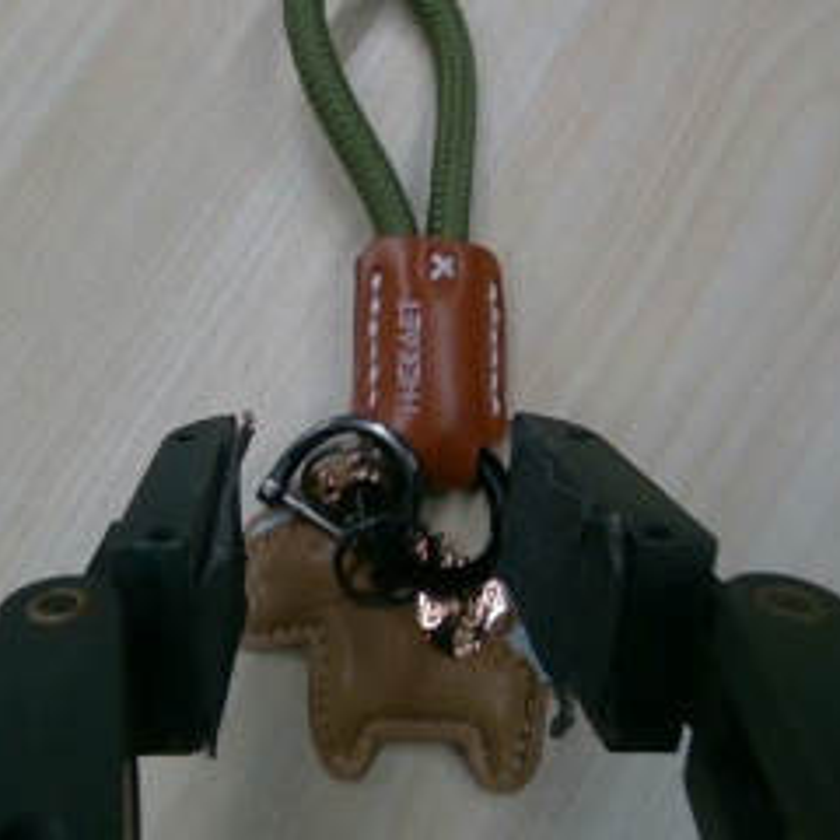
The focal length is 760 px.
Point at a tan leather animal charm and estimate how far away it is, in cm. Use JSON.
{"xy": [393, 691], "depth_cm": 11.6}
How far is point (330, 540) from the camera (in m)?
0.119
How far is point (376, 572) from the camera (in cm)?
11.6
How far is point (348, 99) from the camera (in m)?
0.128
